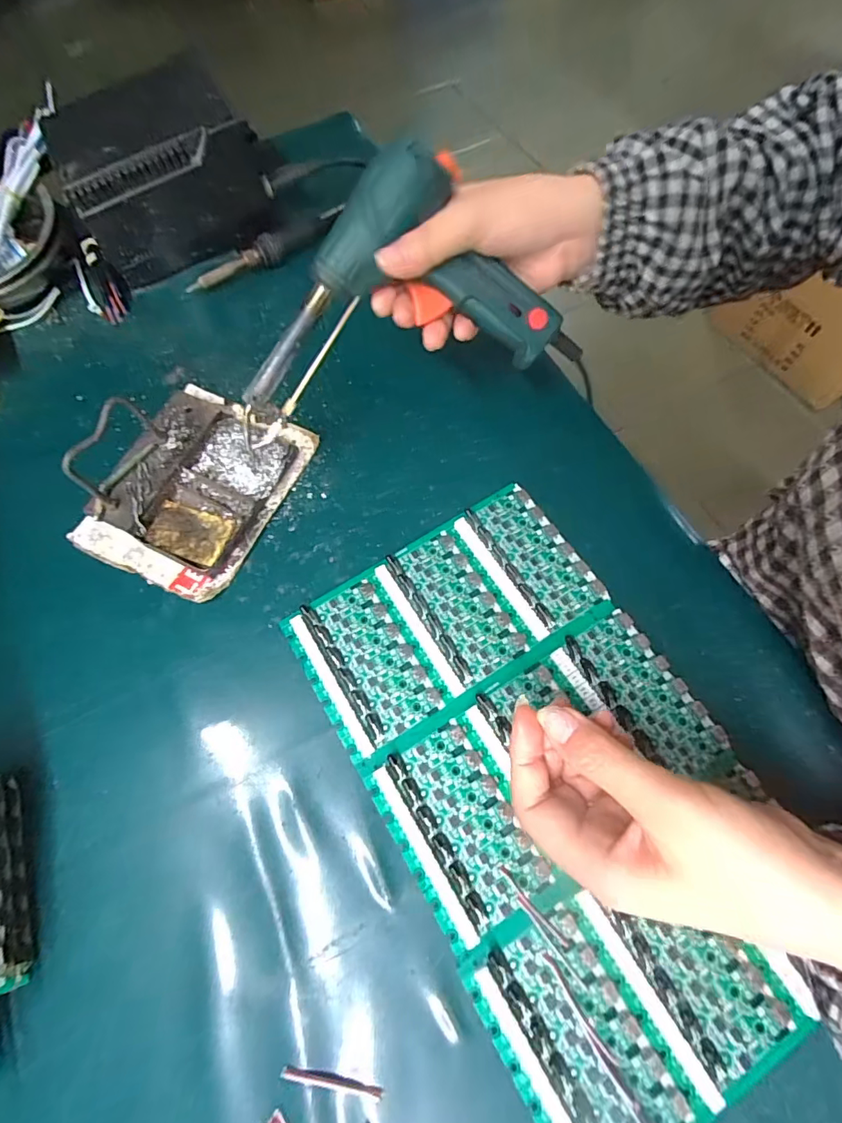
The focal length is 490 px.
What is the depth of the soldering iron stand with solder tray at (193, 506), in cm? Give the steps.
Opposite edges: (274, 412), (159, 587)
Physical span ≈ 13.9 cm
Span in the image = √((274 - 159)² + (587 - 412)²) = 209 px
Distance from the camera = focal length × physical span / span in the image = 490 × 13.9 / 209 = 32.6 cm
